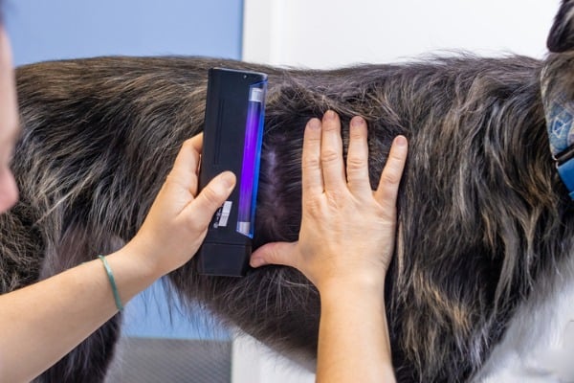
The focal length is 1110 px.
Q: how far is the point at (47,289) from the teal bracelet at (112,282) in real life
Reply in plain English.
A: Looks like 2.1 inches.
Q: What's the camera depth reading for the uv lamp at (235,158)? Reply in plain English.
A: Estimated at 37.3 inches.
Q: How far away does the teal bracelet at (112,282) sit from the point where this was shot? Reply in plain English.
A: Roughly 36.5 inches.
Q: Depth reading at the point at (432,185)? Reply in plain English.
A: Depth: 37.6 inches.
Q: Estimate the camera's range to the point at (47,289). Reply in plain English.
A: Its depth is about 36.0 inches.
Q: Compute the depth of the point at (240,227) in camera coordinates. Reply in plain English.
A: Its depth is about 38.0 inches.
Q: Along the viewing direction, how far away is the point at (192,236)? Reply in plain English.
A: Maybe 36.6 inches.
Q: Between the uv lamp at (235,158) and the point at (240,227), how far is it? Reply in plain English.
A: Roughly 2.4 inches in a straight line.
